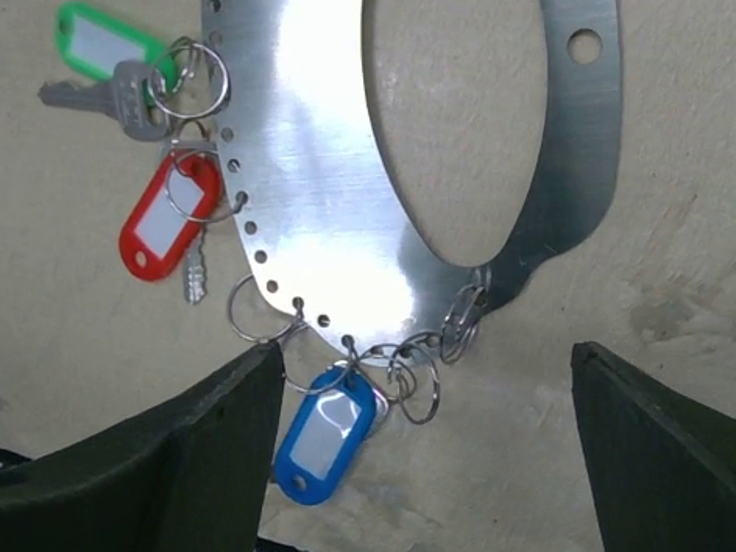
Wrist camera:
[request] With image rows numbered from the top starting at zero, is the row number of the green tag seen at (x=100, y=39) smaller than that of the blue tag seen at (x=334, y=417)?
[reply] Yes.
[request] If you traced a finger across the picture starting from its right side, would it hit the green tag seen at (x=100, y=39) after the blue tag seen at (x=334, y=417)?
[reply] Yes.
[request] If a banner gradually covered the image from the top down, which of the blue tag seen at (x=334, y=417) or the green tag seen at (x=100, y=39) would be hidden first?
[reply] The green tag.
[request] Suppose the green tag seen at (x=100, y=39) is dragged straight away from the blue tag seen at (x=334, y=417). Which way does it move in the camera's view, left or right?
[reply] Left.
